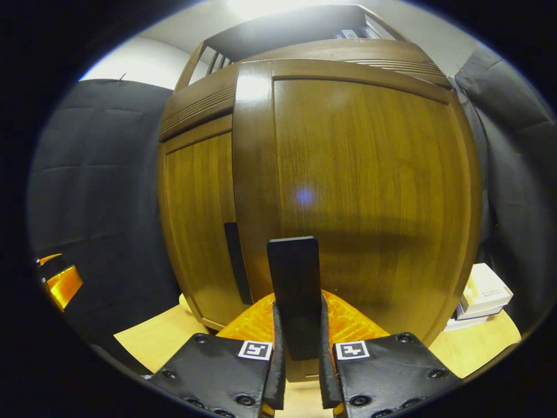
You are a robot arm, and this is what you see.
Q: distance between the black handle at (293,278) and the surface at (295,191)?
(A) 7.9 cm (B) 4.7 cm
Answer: A
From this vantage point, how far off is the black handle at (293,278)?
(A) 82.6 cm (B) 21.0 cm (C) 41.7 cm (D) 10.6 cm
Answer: D
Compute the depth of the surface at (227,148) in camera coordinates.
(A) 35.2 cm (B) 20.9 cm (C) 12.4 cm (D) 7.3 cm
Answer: B
